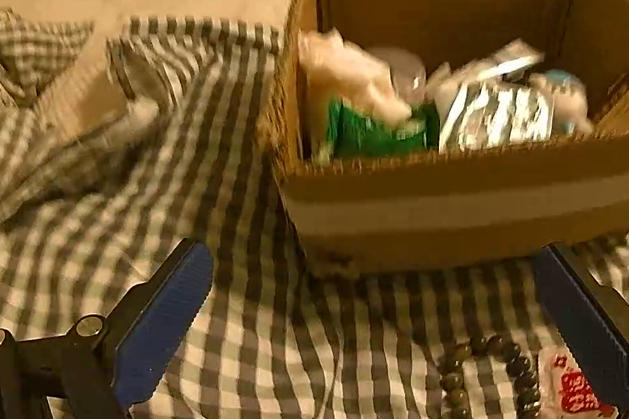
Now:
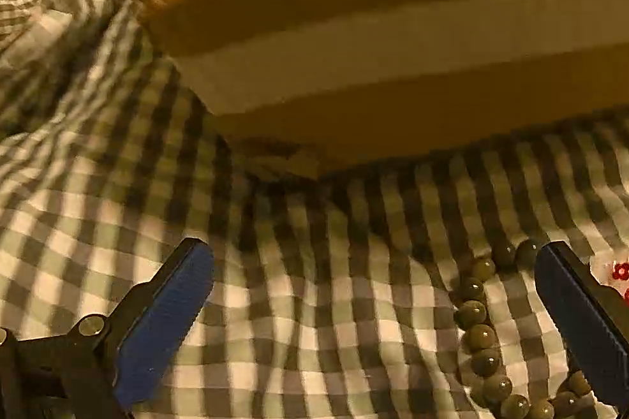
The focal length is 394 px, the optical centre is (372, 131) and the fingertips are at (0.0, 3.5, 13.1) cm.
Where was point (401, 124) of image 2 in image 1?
[423, 254]
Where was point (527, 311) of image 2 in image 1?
[491, 383]
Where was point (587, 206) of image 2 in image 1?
[542, 313]
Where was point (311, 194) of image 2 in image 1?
[341, 287]
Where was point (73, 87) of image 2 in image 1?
[143, 162]
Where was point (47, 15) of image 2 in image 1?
[138, 103]
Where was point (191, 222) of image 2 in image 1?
[262, 300]
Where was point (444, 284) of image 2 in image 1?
[433, 360]
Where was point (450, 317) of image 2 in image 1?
[437, 383]
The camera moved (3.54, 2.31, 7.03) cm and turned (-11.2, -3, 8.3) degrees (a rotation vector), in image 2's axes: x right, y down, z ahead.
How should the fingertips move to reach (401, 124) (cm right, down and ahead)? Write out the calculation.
Match in image 1: (423, 254)
Lens distortion: small
With the camera's turn undone = (423, 254) rotated by (11.2, 3, -8.3) degrees = (453, 165)
Shift in x = 453 − 401 = 52 px
Pixels from centre = 453 − 372 = 81 px
Depth = (focal length × move right − pixels from centre × move ahead) / shift = (394 × 3.54 − 81 × 7.03) / 52 = (1394.76 − 569.43) / 52 = 825.33 / 52 = 15.9 cm
Right of the camera = (x − centre x) × depth / focal length = (401 − 372) × 15.9 / 394 = 1.2 cm
Down from the camera = (y − centre y) × depth / focal length = (124 − 131) × 15.9 / 394 = -0.3 cm
Offset = (right, down, depth) − fingertips = (1.2, -0.3, 15.9) − (0.0, 3.5, 13.1) = (1.2, -3.8, 2.8) cm
Between the fingers? no
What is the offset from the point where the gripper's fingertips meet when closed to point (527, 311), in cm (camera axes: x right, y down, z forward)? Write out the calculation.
Match in image 1: (491, 383)
Lens distortion: too large to triangulate
Depth ≈ 14.6 cm
Right of the camera ≈ 6.6 cm
Down from the camera ≈ 7.7 cm
Offset = (right, down, depth) − fingertips = (6.6, 7.7, 14.6) − (0.0, 3.5, 13.1) = (6.6, 4.2, 1.5) cm
Between the fingers? no
